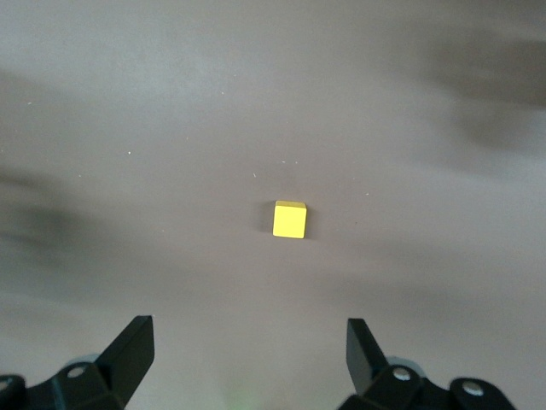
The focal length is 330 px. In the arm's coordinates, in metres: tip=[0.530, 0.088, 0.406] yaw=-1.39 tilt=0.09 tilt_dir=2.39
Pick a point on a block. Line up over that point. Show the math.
Block: at (291, 213)
Spot straight below the gripper: (282, 203)
Error right in the image ≈ 0.014 m
Error up in the image ≈ -0.014 m
Image right, in the arm's axes = (cos(yaw), sin(yaw)) = (cos(-1.39), sin(-1.39)) = (0.180, -0.984)
Image up, in the arm's axes = (-sin(yaw), cos(yaw)) = (0.984, 0.180)
Move = error right × image right + error up × image up = 0.014 × (0.180, -0.984) + (-0.014) × (0.984, 0.180) = (-0.011, -0.016) m
Goal = tip + move = (0.530, 0.088) + (-0.011, -0.016) = (0.519, 0.072) m
Distance to move = √((-0.011)² + (-0.016)²) = 0.019 m
Already lined up (within 0.02 m)? 0.019 < 0.02, so yes
